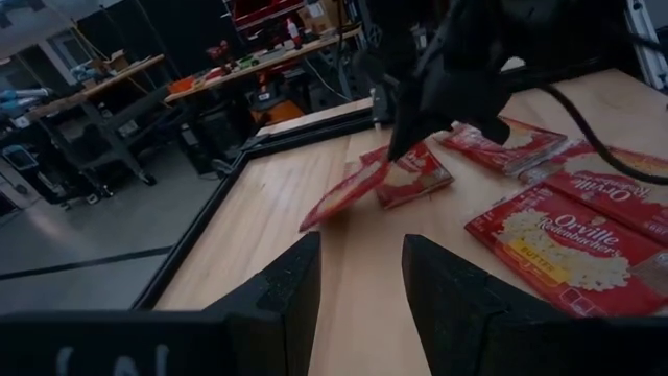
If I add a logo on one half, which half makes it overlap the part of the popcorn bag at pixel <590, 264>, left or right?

right

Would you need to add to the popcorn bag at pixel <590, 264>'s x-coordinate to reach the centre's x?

no

